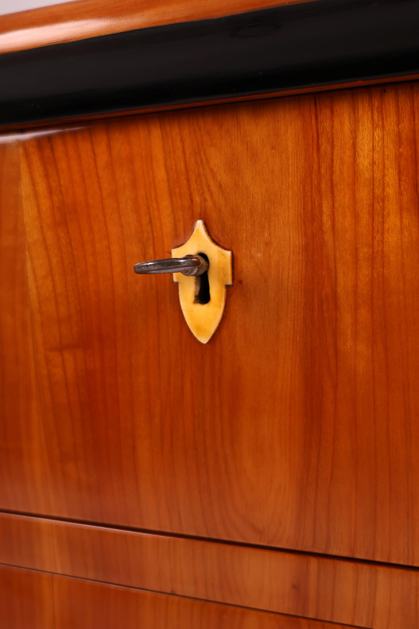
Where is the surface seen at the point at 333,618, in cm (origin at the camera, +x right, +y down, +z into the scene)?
(7, 16, 25)

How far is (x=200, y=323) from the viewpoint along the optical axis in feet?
0.84

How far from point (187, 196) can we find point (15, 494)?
219 millimetres

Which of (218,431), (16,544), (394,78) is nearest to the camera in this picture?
(394,78)

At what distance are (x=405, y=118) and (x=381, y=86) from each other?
0.06 feet

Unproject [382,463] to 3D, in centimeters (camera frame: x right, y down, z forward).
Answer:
(9, 7, 24)

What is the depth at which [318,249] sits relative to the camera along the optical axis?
24 centimetres

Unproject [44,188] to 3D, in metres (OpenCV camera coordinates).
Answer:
(-0.10, -0.07, 0.28)

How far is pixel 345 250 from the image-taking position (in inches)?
9.2

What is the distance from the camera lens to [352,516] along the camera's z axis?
243 mm

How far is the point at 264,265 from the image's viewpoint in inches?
9.7

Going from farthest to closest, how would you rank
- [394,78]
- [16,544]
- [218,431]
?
[16,544] → [218,431] → [394,78]

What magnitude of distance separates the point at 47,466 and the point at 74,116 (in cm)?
21

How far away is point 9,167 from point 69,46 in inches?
3.3

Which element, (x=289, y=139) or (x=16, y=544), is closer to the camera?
(x=289, y=139)

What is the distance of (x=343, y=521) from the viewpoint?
24cm

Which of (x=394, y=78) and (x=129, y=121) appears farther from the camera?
(x=129, y=121)

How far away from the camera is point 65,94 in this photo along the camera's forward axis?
9.8 inches

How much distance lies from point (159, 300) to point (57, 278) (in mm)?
68

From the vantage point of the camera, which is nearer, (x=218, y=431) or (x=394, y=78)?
(x=394, y=78)

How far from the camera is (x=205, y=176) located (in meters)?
0.25

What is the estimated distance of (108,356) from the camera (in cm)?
28

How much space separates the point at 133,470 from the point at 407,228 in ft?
0.65
